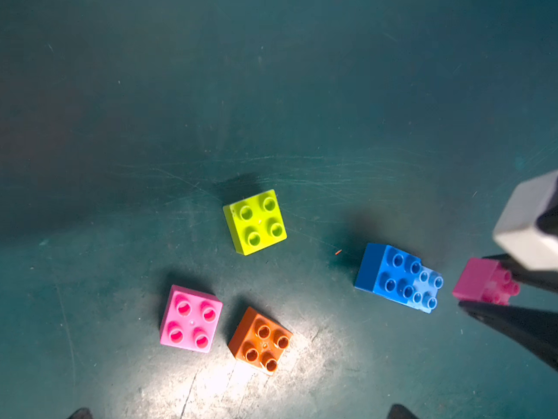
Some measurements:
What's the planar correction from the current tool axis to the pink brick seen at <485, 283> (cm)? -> Go 17.1 centimetres to the right and 3.3 centimetres down.
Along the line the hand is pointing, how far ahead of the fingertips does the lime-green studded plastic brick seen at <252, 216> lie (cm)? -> 10.2 centimetres forward.
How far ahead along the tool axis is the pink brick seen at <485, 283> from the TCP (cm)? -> I'd say 10.4 centimetres.
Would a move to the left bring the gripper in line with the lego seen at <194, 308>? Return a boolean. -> true
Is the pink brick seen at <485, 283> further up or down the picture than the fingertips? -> In the picture, the pink brick seen at <485, 283> appears further up.
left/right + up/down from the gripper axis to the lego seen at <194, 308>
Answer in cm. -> The sideways and vertical offset from the gripper's axis to the lego seen at <194, 308> is 2.9 centimetres to the left and 3.1 centimetres down.
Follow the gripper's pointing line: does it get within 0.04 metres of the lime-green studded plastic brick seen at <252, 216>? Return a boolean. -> true
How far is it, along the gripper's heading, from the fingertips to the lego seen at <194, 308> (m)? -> About 0.077 metres, forward only.
